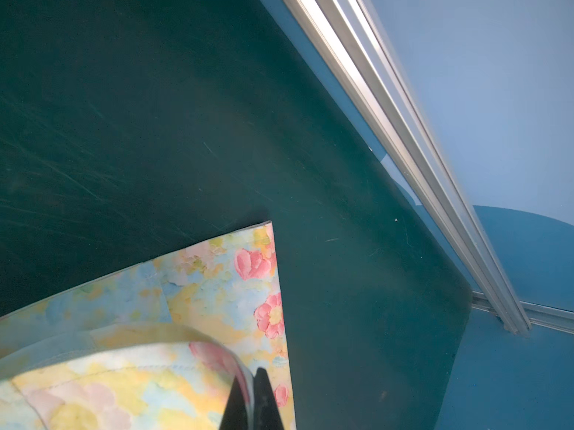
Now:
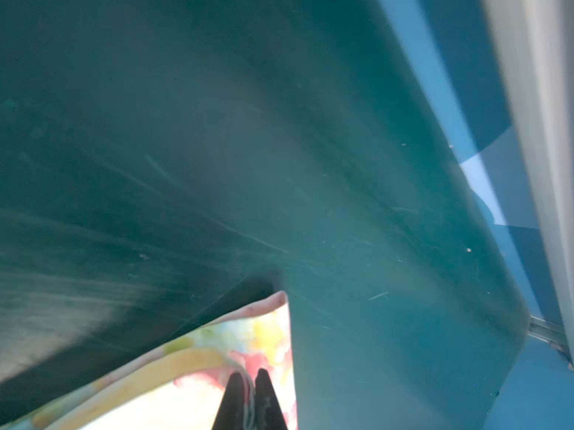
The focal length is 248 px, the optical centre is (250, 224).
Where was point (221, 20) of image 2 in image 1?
[235, 84]
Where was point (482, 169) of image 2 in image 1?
[394, 165]
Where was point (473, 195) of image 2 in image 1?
[392, 181]
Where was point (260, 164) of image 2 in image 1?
[254, 150]
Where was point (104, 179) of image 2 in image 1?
[186, 151]
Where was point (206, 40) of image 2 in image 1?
[229, 92]
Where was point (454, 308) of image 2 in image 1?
[393, 264]
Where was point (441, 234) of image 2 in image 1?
[372, 205]
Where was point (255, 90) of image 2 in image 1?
[251, 114]
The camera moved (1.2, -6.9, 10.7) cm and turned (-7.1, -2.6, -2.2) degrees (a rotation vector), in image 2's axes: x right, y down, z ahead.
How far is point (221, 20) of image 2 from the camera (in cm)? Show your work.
Same point in image 1: (235, 84)
Lens distortion: small, but non-square pixels can throw off triangulation
Estimated depth ≈ 10.0 cm
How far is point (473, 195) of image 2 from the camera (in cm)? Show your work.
Same point in image 1: (392, 181)
Lens distortion: small
Corrected for the turn = (392, 181) rotated by (7.1, 2.6, 2.2) degrees = (414, 153)
Disparity in x = 414 − 473 = -59 px
Pixels from centre = 414 − 250 = 164 px
Depth = (focal length × move right − pixels from centre × move ahead) ÷ disparity = (248 × 1.2 − 164 × 10.7) ÷ (-59) = (297.6 − 1754.8) ÷ (-59) = -1457.2 ÷ (-59) = 24.7 cm
